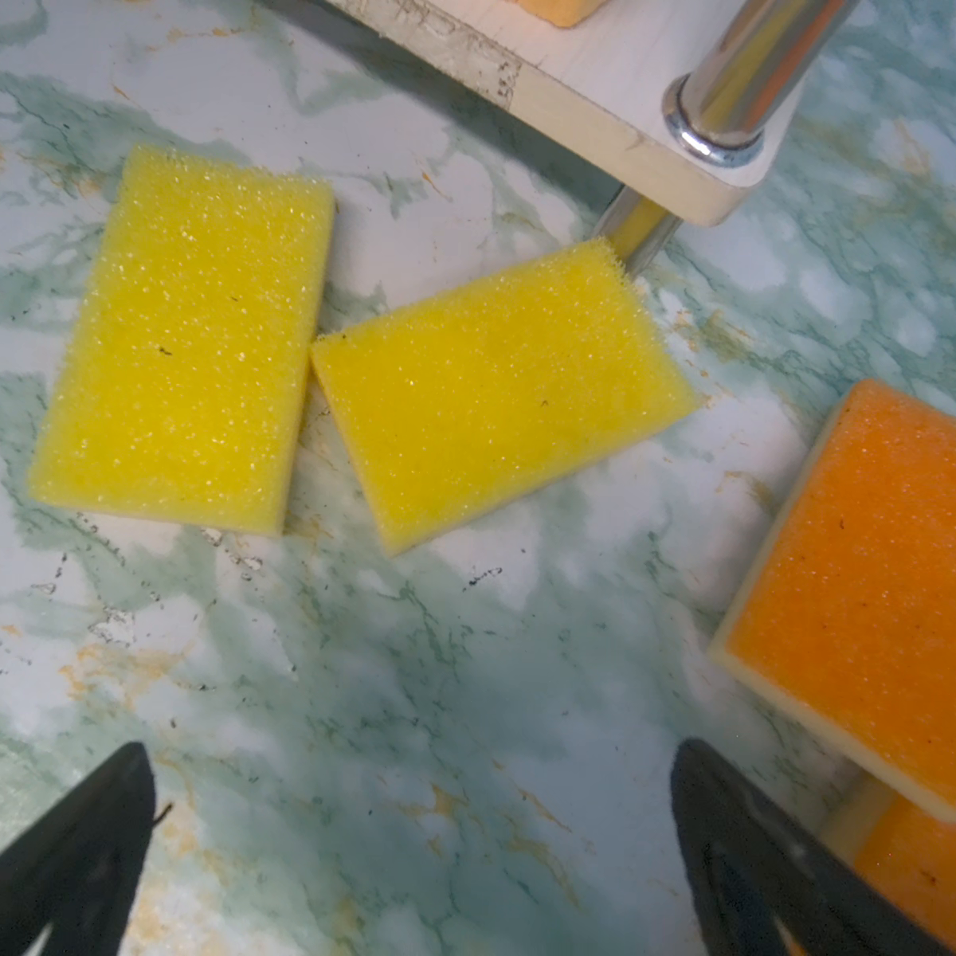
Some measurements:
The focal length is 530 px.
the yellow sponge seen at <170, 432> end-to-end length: 0.115 m.
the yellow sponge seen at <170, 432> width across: 0.069 m.
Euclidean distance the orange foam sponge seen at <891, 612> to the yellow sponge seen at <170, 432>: 0.219 m.
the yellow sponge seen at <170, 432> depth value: 0.155 m.
